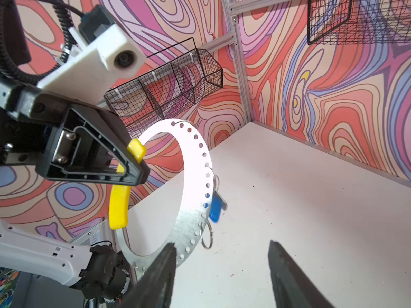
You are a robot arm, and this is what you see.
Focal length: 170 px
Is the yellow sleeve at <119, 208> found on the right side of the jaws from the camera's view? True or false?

false

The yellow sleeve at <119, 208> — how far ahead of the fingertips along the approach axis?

approximately 0.060 m

